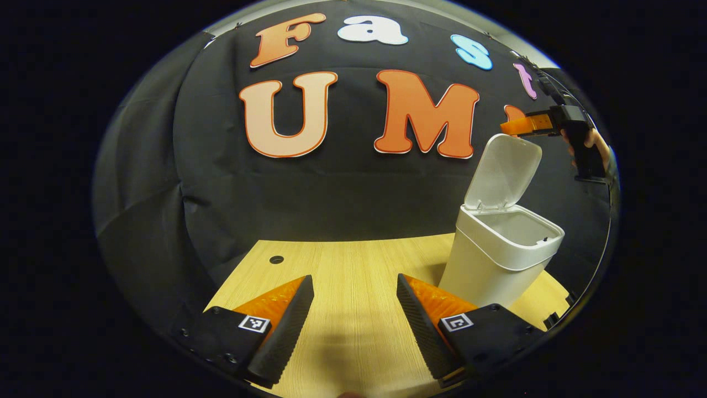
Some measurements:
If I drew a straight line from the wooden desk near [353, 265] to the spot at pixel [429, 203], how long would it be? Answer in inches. Around 14.2 in, point to point.
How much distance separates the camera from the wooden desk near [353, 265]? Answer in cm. The wooden desk near [353, 265] sits about 54.7 cm away.
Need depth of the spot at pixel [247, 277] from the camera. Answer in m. About 0.458 m from the camera.
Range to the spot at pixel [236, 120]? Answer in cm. Somewhere near 43.7 cm.
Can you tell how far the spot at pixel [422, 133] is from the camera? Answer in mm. The spot at pixel [422, 133] sits about 483 mm away.
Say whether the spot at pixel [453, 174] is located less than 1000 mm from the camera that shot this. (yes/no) Yes
